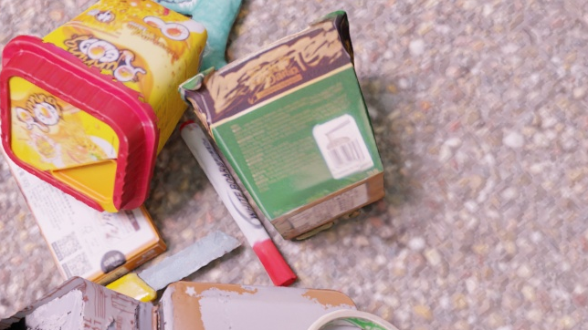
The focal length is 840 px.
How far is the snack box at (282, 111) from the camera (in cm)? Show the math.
Edge pixels: (264, 47), (343, 217)
True size ≈ 12.5 cm
Apparent size = sqrt((343 - 264)^2 + (217 - 47)^2) = 187 px
Distance from the camera = focal length * true size / apparent size = 840 * 12.5 / 187 = 56.1 cm
